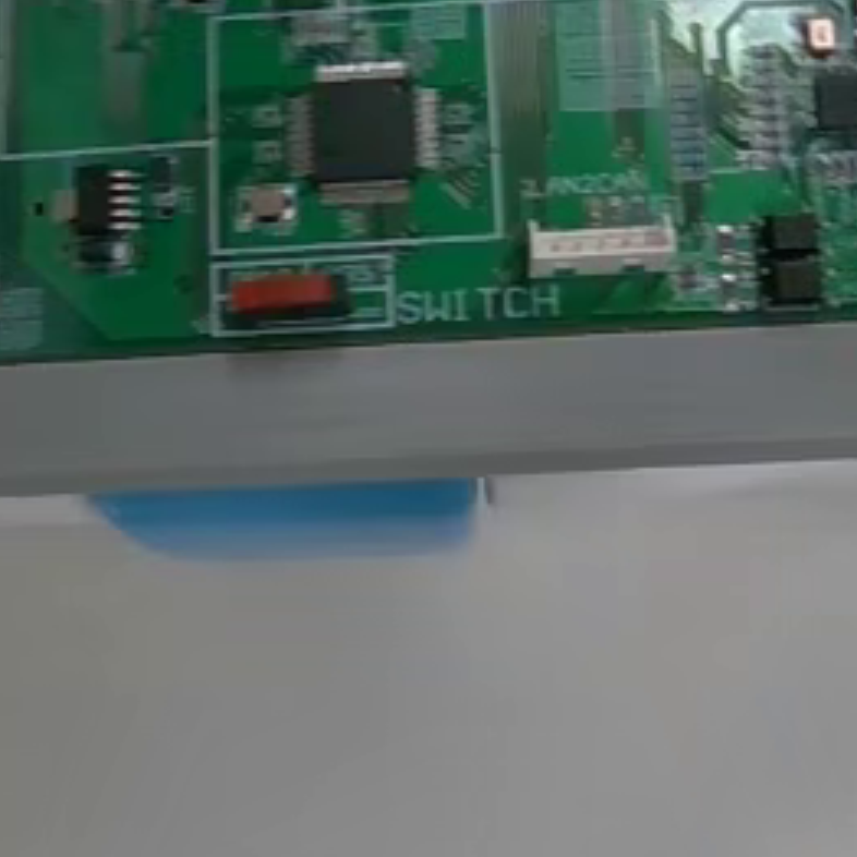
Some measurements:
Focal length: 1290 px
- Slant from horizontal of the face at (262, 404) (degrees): 2
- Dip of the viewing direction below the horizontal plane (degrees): 79
